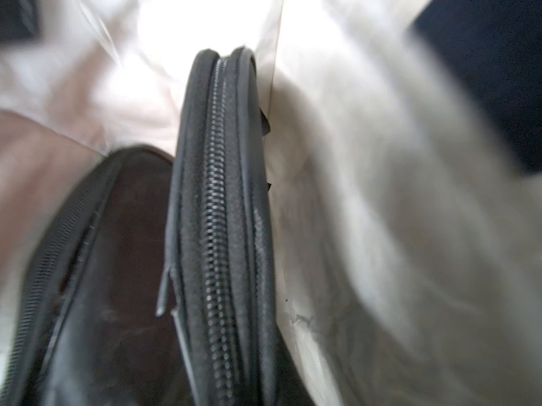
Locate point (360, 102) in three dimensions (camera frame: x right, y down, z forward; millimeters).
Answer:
(28, -31, 79)

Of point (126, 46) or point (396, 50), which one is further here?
point (126, 46)

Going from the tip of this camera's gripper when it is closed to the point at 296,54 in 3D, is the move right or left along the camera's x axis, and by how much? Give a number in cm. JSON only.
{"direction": "right", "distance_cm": 2.2}

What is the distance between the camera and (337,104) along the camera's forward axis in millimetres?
83

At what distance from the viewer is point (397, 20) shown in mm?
69

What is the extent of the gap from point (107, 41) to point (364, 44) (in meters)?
0.104

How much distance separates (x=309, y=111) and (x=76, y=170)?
112 mm

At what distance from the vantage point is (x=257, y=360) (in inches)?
2.30

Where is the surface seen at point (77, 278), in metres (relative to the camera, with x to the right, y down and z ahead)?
(-0.072, 0.026, 0.076)

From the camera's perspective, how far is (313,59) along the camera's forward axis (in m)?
0.084

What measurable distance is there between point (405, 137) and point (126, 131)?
123 millimetres

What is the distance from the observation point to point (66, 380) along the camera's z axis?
6.5cm

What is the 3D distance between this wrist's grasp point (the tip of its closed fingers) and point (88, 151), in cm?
11.1

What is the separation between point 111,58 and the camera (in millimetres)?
95

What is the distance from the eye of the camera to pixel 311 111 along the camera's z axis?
90mm

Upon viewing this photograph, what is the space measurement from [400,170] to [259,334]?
0.203 feet

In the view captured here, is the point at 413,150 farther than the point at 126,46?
No

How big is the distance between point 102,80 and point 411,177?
0.432 ft

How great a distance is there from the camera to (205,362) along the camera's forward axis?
0.053m

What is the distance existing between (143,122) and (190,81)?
0.067m

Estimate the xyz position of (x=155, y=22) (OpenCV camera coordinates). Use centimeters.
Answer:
(-5.1, -7.4, 9.2)

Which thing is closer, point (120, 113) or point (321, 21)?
point (321, 21)

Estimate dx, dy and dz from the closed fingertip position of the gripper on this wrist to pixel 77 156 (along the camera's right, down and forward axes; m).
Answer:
(-0.084, -0.071, 0.007)

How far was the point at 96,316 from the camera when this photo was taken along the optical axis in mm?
74
